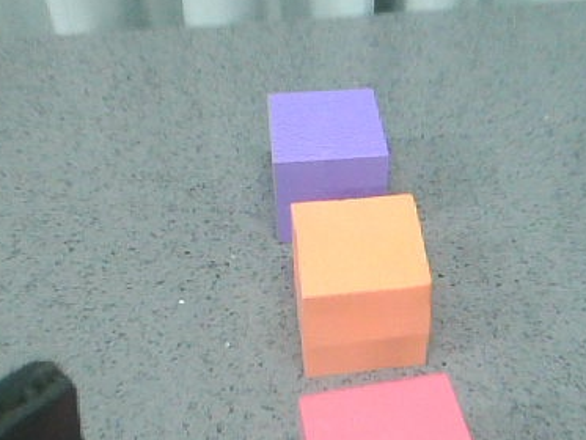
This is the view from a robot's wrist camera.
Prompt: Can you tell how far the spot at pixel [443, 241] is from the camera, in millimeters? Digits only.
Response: 434

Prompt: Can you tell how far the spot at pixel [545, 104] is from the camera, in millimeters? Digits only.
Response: 524

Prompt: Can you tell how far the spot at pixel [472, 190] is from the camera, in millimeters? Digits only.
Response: 464

